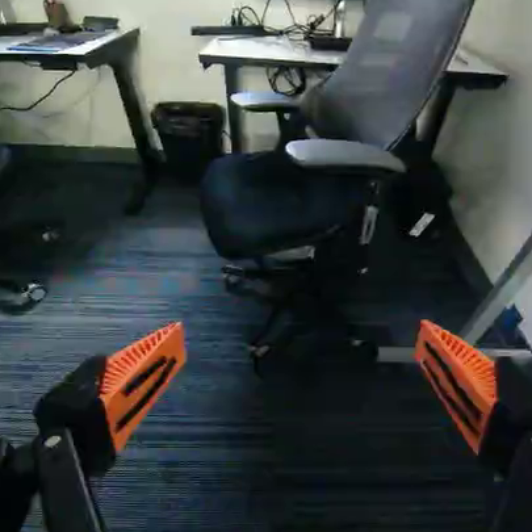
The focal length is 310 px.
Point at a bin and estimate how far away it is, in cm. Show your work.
Position in the image: (188, 133)
Edge pixels: (187, 101), (187, 180)
Span in pixels = 180 - 101 = 79 px
True span ≈ 42.8 cm
Distance = focal length × true span / span in pixels = 310 × 42.8 / 79 = 167.9 cm
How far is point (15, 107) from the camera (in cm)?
178.3
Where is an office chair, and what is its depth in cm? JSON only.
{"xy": [355, 101], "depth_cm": 81.3}
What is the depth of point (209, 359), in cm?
108.6
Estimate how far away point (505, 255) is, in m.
1.253
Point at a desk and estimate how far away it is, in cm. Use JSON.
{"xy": [225, 50], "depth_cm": 120.7}
